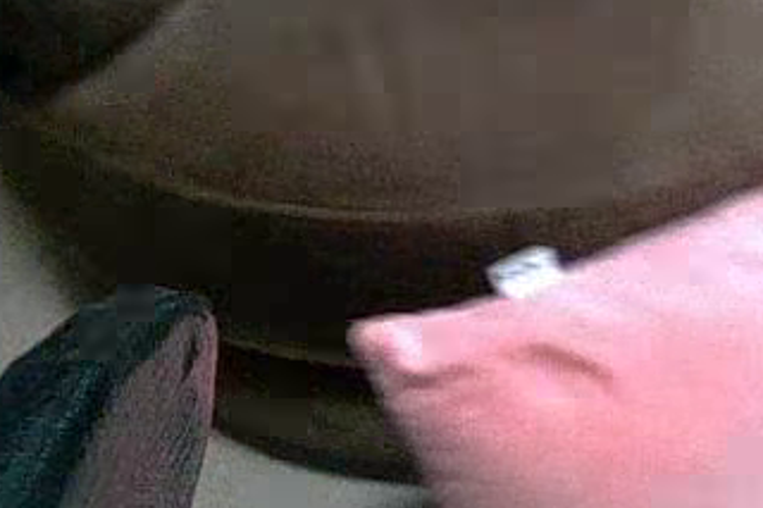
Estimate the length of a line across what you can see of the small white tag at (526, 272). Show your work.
Actual span: about 3.6 cm
Opposite edges: (496, 288), (558, 257)
Span in the image = sqrt((558 - 496)^2 + (288 - 257)^2) = 69 px
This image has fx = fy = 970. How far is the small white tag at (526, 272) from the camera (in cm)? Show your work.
Distance from the camera = focal length * actual span / span in the image = 970 * 3.6 / 69 = 50.6 cm
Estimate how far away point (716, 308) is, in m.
0.474
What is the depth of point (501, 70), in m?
0.501
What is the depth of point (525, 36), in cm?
50.8
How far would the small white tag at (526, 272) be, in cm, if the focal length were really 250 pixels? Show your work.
Distance from the camera = focal length * actual span / span in the image = 250 * 3.6 / 69 = 13.0 cm
